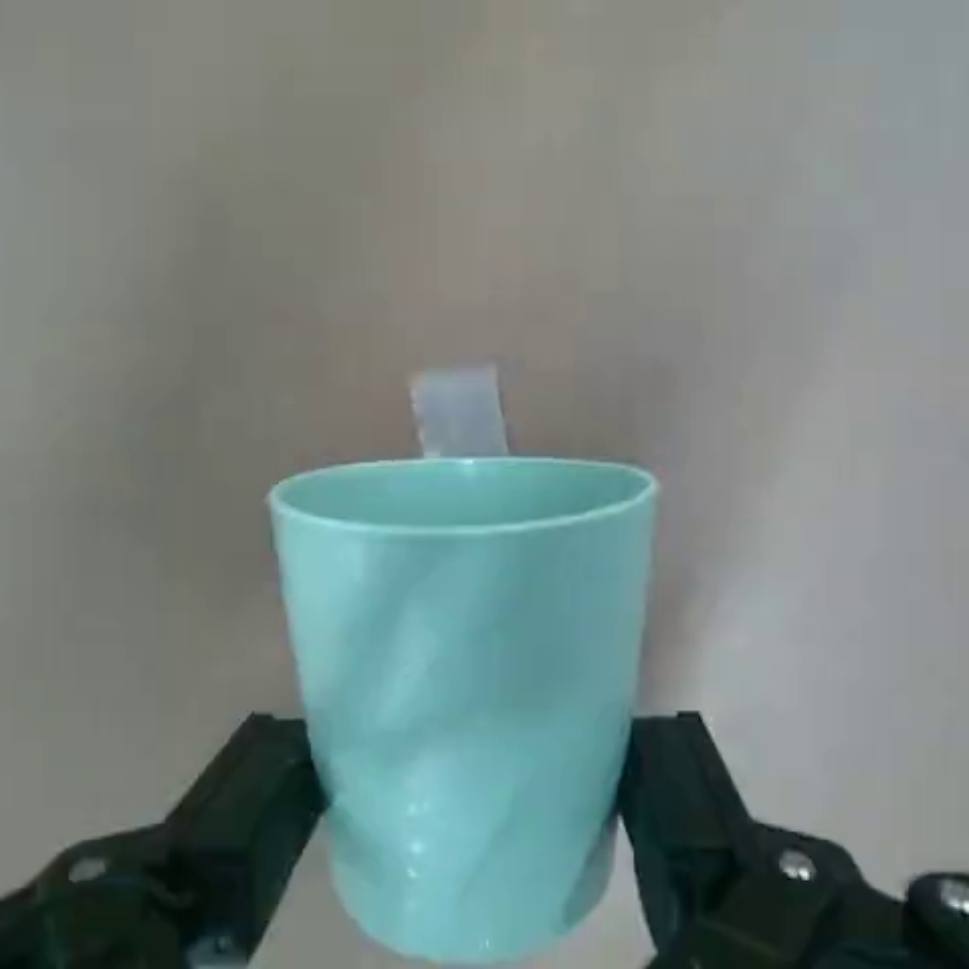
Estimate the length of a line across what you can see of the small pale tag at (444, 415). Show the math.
Physical span ≈ 3.0 cm
Edges: (414, 419), (500, 409)
Span in the image = sqrt((500 - 414)^2 + (419 - 409)^2) = 87 px
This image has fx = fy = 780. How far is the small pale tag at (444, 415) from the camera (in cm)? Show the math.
Distance = focal length * physical span / span in the image = 780 * 3.0 / 87 = 26.9 cm
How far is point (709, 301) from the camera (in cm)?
26.5
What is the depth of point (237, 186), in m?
0.281
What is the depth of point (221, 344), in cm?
27.9
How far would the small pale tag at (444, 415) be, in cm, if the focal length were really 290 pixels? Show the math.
Distance = focal length * physical span / span in the image = 290 * 3.0 / 87 = 10.0 cm
